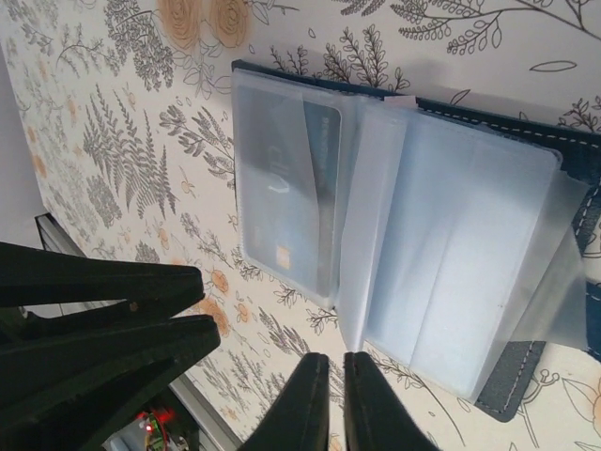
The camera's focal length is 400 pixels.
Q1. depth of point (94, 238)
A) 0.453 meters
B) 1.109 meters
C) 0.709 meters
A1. A)

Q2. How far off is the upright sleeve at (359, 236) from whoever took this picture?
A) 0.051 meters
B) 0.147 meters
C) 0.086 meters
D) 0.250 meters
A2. B)

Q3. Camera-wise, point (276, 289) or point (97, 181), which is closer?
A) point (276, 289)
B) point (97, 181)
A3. A)

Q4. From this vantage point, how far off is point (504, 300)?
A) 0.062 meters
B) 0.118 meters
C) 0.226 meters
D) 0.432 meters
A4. B)

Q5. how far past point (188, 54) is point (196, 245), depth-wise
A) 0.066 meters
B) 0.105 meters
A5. A)

